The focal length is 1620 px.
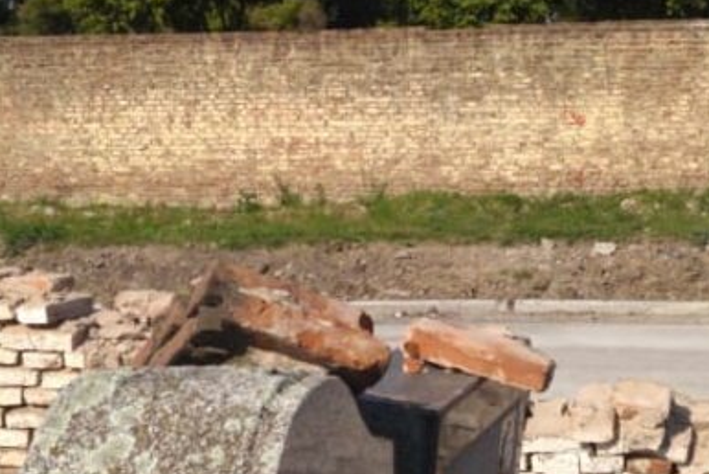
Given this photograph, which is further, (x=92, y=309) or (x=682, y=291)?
(x=682, y=291)

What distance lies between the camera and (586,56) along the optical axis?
20010 mm

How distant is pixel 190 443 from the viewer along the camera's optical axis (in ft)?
8.95

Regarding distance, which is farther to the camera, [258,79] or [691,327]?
[258,79]

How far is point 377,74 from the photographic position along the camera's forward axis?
2055cm

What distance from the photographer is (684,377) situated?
13.0 metres

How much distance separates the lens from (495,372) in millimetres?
4394

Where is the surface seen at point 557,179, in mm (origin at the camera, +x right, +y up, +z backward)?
(2533, 721, -20193)

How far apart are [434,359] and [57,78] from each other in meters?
17.7

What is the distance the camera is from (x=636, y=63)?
19909 millimetres

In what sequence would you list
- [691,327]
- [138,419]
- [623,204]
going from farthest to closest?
1. [623,204]
2. [691,327]
3. [138,419]

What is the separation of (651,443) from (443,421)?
92.5 inches

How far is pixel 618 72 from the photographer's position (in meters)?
19.9

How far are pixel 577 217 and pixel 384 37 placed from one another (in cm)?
356

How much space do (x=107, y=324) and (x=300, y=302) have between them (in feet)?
8.05

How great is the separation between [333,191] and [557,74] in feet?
10.6

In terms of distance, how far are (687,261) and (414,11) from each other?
19.6 meters

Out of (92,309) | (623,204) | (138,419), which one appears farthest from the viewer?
(623,204)

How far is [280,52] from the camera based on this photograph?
20817 mm

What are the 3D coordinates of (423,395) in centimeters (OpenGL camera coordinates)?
(17, -39, -401)

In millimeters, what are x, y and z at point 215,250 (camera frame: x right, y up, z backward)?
(-1595, -161, -18757)

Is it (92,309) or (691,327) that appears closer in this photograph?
(92,309)

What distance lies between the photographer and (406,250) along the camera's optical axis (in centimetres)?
1826
